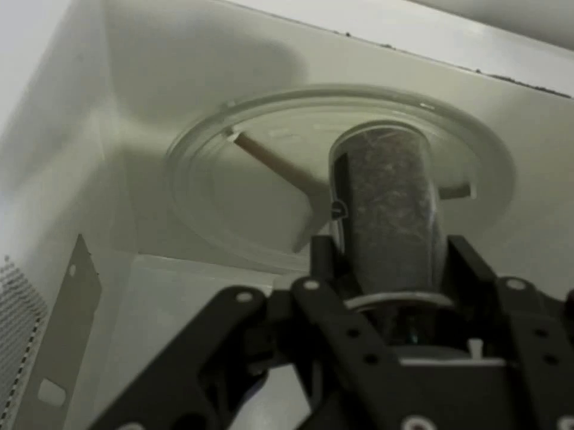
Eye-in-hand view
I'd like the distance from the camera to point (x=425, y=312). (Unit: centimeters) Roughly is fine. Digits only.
14

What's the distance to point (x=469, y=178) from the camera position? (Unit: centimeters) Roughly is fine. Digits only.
33

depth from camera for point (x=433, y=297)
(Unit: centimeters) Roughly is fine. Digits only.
14

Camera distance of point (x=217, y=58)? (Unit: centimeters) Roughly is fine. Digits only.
25

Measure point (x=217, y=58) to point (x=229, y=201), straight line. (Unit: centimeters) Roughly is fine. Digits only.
16

